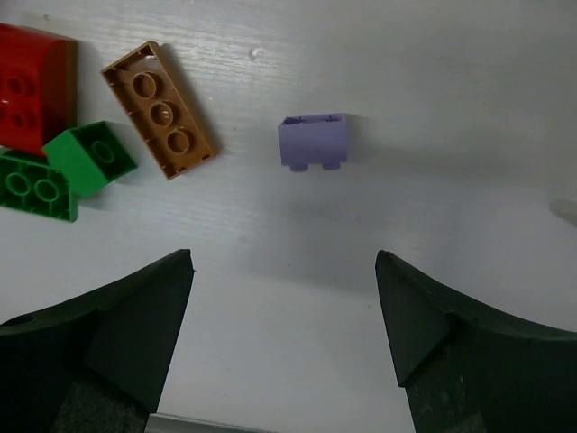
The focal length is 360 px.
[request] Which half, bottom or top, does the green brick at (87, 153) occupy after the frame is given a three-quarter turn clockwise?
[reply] bottom
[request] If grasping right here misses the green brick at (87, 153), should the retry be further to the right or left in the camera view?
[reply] left
